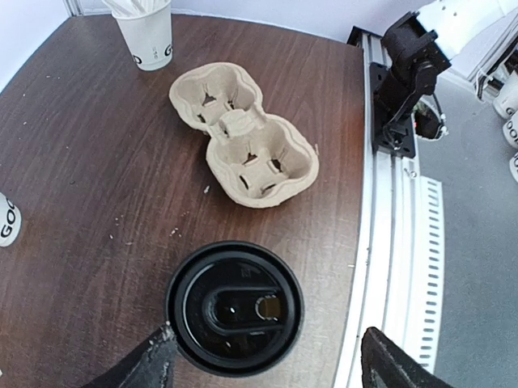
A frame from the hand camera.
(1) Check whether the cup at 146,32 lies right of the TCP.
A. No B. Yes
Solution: A.
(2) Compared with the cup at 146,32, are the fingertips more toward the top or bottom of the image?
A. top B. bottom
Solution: B.
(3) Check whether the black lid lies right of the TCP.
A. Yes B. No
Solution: B.
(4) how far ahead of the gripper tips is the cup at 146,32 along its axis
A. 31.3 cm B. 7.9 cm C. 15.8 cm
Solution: A.
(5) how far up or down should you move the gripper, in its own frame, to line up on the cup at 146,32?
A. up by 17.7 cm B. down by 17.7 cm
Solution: A.
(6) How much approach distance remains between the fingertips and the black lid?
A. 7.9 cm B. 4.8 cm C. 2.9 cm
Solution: B.
